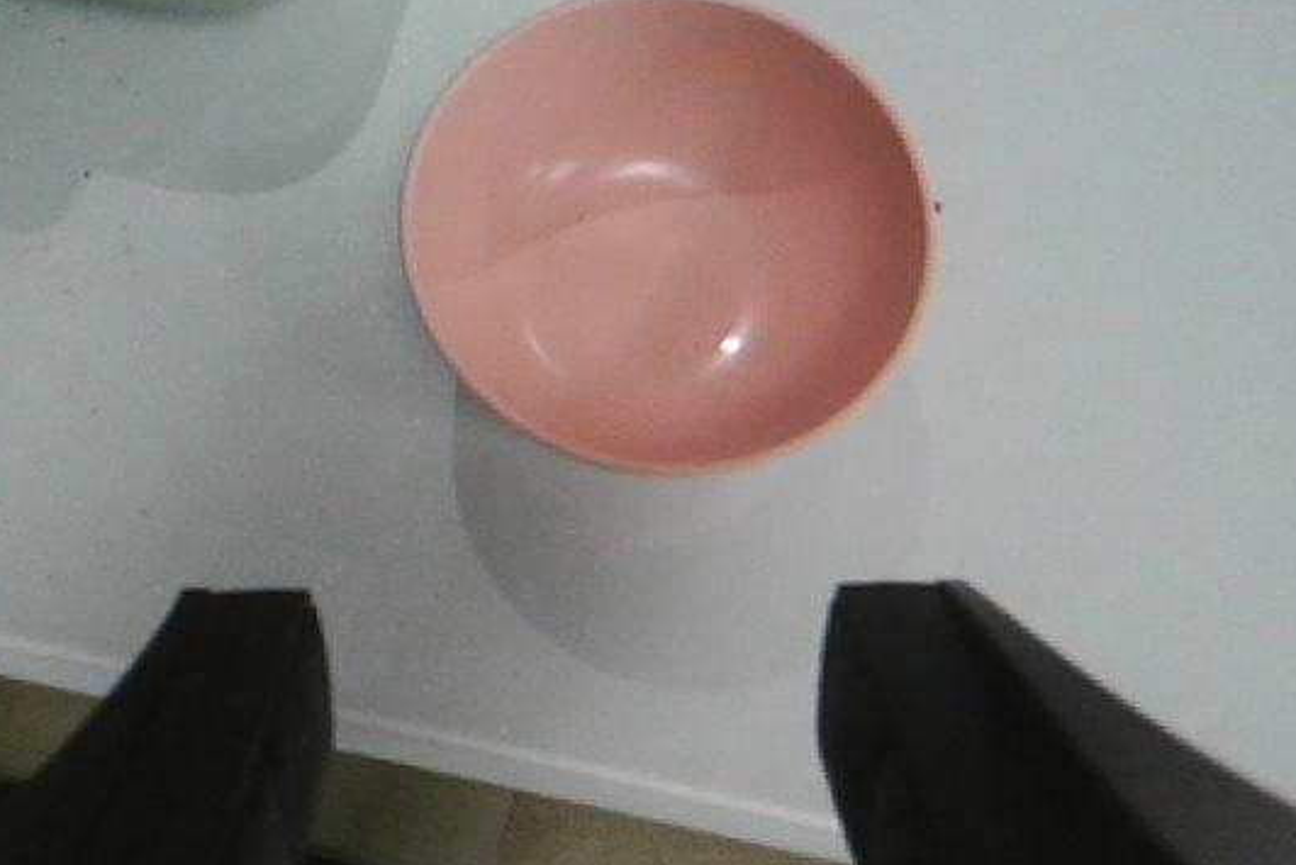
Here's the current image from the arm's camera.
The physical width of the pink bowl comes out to 0.139 meters.
